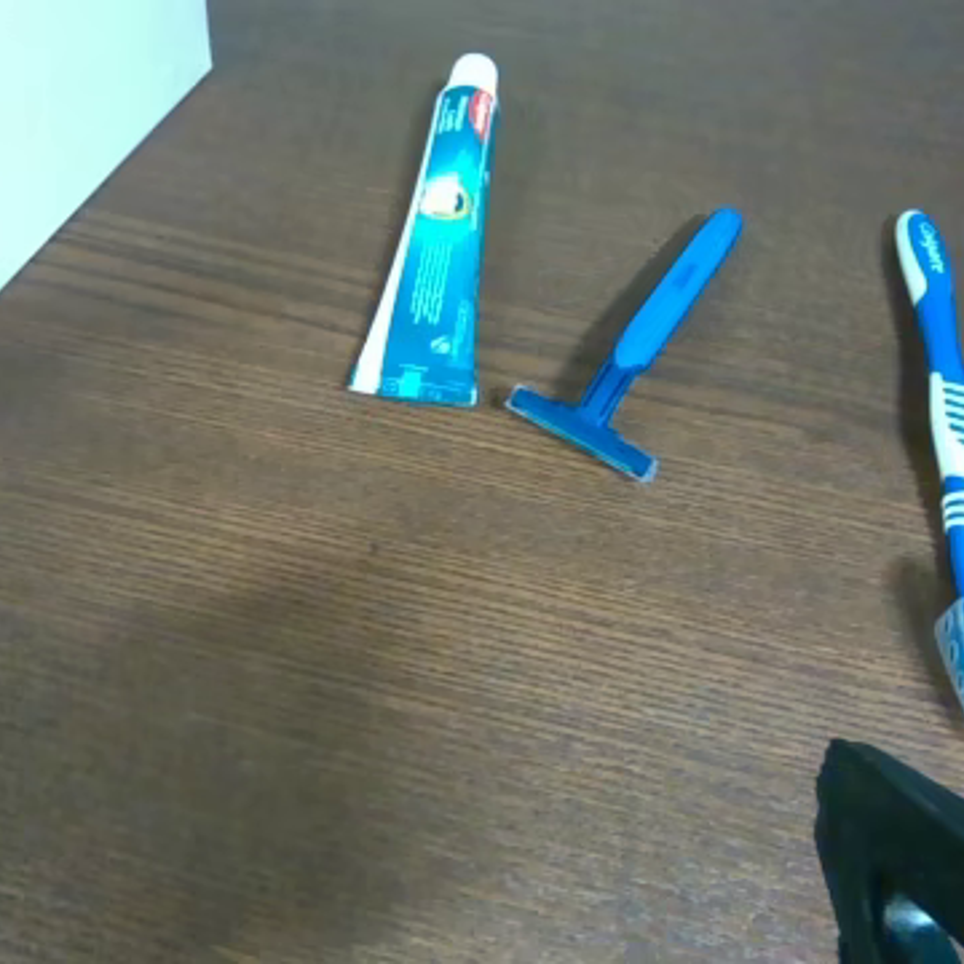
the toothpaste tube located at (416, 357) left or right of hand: Right
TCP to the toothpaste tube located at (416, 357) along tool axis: 162 millimetres
